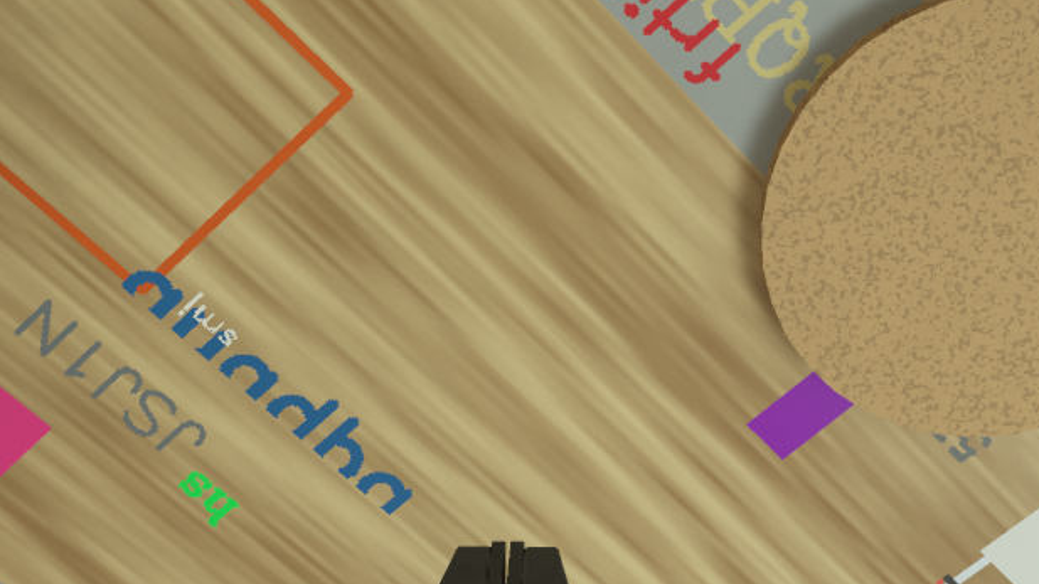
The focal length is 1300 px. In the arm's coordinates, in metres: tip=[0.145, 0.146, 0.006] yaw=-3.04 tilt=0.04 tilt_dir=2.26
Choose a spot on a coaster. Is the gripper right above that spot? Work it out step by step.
Coaster: at (1002, 209)
Where the gripper would land: (520, 357)
Offset right in the image ~ 0.089 m
Offset up in the image ~ 0.033 m
Image right, in the arm's axes = (cos(yaw), sin(yaw)) = (cos(-3.04), sin(-3.04)) = (-0.995, -0.101)
Image up, in the arm's axes = (-sin(yaw), cos(yaw)) = (0.101, -0.995)
Move = offset right * image right + offset up * image up = 0.089 * (-0.995, -0.101) + 0.033 * (0.101, -0.995) = (-0.085, -0.042) m
Target = tip + move = (0.145, 0.146) + (-0.085, -0.042) = (0.060, 0.104) m
Length of the move = sqrt((-0.085)**2 + (-0.042)**2) = 0.095 m
Lined up (within 0.02 m)? 0.095 >= 0.02, so no
